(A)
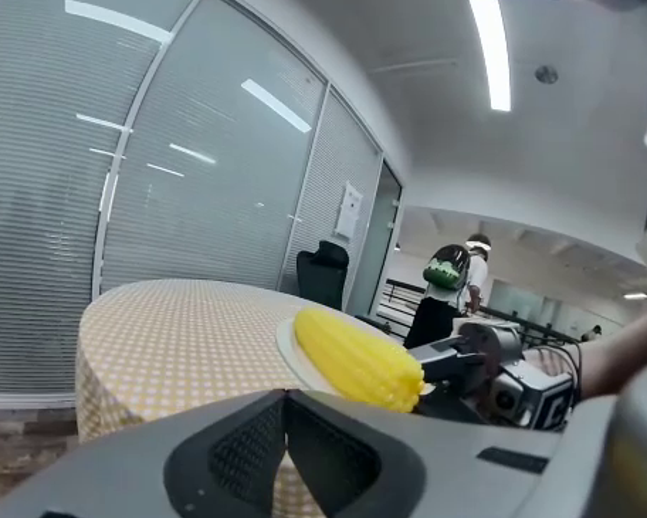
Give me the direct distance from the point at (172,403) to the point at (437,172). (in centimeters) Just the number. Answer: 352.9
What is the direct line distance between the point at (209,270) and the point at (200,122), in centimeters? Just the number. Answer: 74.8
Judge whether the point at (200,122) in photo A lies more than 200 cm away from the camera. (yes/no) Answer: no
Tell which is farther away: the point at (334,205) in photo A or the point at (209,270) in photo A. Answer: point at (334,205) in photo A
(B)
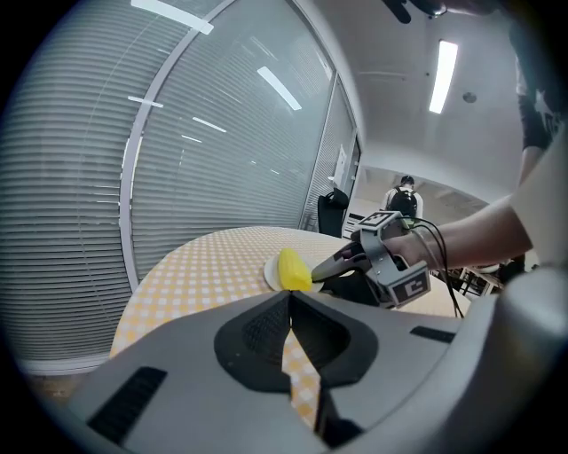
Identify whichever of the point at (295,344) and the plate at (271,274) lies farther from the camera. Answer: plate at (271,274)
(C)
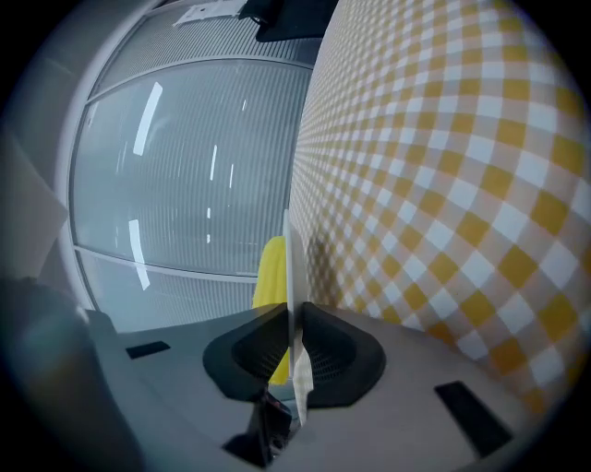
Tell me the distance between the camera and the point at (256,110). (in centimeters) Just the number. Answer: 44.9
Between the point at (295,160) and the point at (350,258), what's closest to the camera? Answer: point at (350,258)
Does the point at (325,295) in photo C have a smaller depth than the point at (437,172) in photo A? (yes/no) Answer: yes
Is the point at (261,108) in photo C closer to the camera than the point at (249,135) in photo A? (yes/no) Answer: yes
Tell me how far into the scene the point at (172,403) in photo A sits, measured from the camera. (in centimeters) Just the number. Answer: 18.2
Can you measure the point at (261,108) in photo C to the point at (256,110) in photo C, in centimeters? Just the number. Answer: 2.4
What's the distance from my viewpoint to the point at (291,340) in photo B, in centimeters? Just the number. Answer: 13.7
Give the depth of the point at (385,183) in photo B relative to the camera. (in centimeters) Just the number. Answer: 260.1
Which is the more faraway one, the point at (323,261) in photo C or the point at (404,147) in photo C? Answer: point at (323,261) in photo C
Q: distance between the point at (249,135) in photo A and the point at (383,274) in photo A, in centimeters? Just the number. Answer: 254.7
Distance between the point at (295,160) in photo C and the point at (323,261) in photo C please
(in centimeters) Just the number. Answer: 39.3
